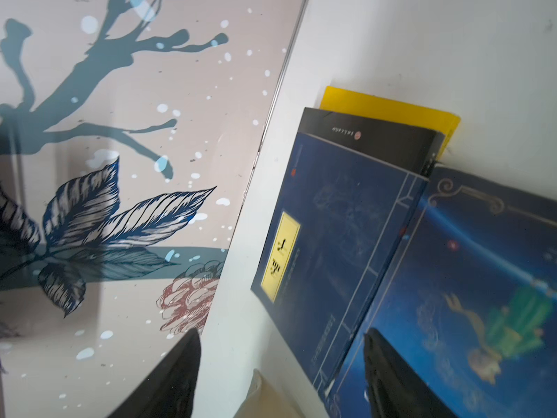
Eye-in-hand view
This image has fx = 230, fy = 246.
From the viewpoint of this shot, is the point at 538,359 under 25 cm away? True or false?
true
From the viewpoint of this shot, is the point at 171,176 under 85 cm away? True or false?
true
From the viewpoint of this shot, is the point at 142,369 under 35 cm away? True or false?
false
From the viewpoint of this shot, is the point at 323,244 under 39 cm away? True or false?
true
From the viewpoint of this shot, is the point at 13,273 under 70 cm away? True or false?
true
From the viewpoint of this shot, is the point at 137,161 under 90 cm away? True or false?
true
